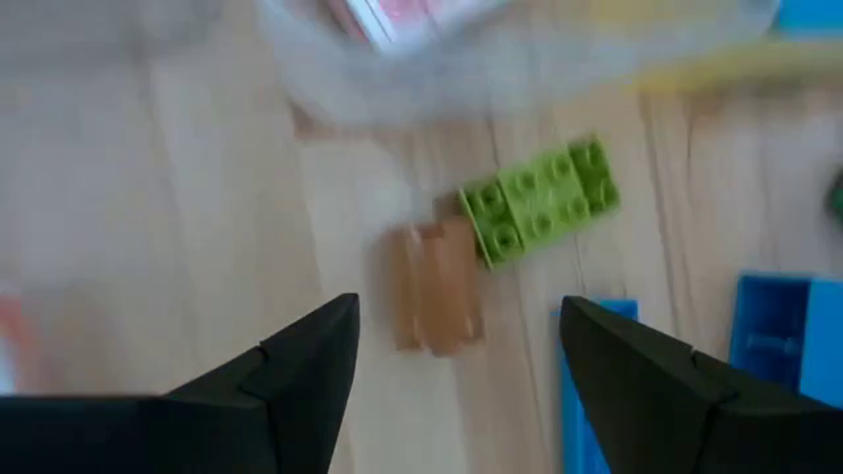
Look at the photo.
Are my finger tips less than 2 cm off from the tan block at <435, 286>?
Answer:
No
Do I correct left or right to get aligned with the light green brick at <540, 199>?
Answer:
Right
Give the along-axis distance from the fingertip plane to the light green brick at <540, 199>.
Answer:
6.3 cm
